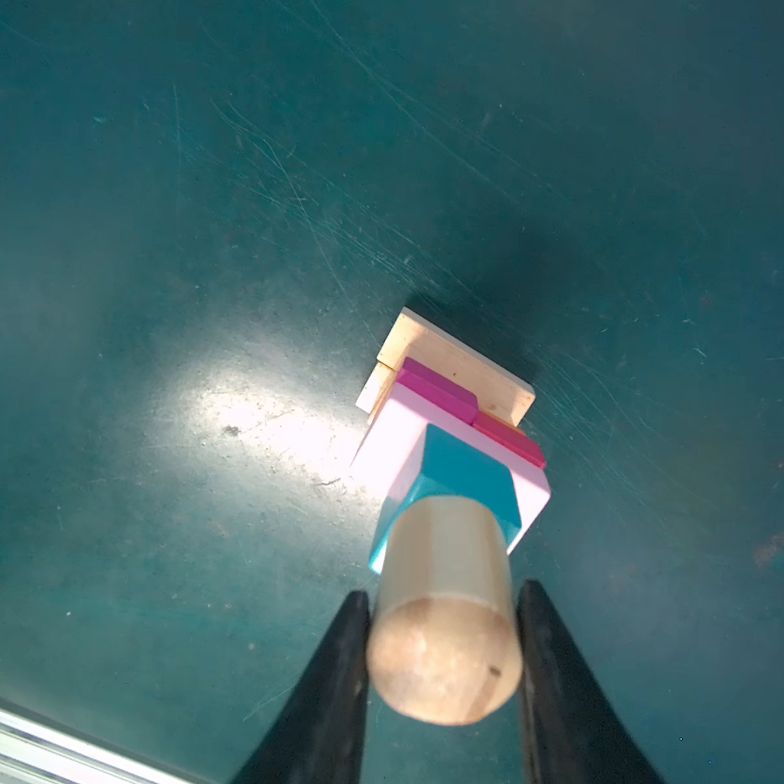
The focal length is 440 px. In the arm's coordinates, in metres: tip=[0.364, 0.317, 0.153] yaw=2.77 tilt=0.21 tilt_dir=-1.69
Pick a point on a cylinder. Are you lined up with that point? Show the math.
Cylinder: at (445, 611)
Going straight down, the gripper lands at: (427, 612)
Gap right in the picture ≈ 0.004 m
Gap up in the picture ≈ 0.012 m
Picture right, in the arm's axes = (cos(yaw), sin(yaw)) = (cos(2.77), sin(2.77)) = (-0.932, 0.363)
Picture up, in the arm's axes = (-sin(yaw), cos(yaw)) = (-0.363, -0.932)
Move = gap right × picture right + gap up × picture up = 0.004 × (-0.932, 0.363) + 0.012 × (-0.363, -0.932) = (-0.008, -0.010) m
New position = tip + move = (0.364, 0.317) + (-0.008, -0.010) = (0.356, 0.307) m
Length of the move = √((-0.008)² + (-0.010)²) = 0.013 m
Lined up (within 0.02 m)? 0.013 < 0.02, so yes
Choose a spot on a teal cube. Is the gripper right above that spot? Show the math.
Teal cube: at (466, 472)
Going straight down, the gripper lands at: (427, 612)
Gap right in the picture ≈ 0.009 m
Gap up in the picture ≈ 0.013 m
Picture right, in the arm's axes = (cos(yaw), sin(yaw)) = (cos(2.77), sin(2.77)) = (-0.932, 0.363)
Picture up, in the arm's axes = (-sin(yaw), cos(yaw)) = (-0.363, -0.932)
Move = gap right × picture right + gap up × picture up = 0.009 × (-0.932, 0.363) + 0.013 × (-0.363, -0.932) = (-0.013, -0.009) m
New position = tip + move = (0.364, 0.317) + (-0.013, -0.009) = (0.351, 0.308) m
Length of the move = √((-0.013)² + (-0.009)²) = 0.016 m
Lined up (within 0.02 m)? 0.016 < 0.02, so yes
